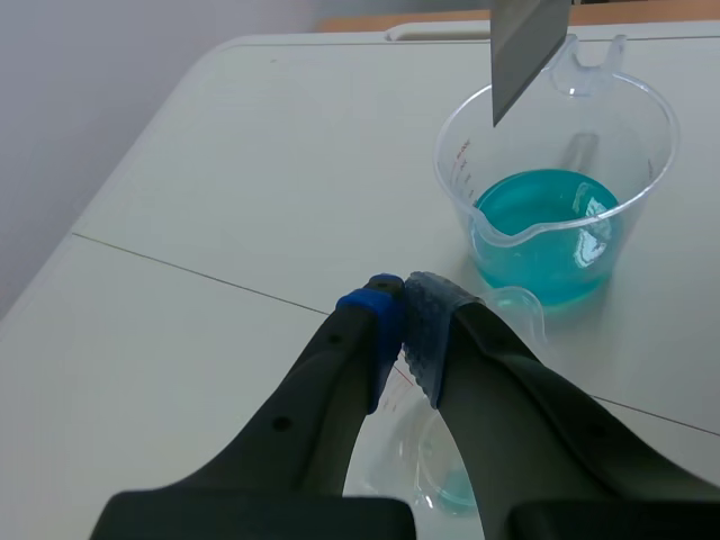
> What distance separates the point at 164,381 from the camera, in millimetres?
299 mm.
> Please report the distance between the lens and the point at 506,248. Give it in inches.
8.4 in.
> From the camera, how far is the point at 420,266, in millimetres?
278 mm.
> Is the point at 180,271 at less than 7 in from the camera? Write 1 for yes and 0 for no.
0
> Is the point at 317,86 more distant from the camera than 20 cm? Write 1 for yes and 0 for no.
1
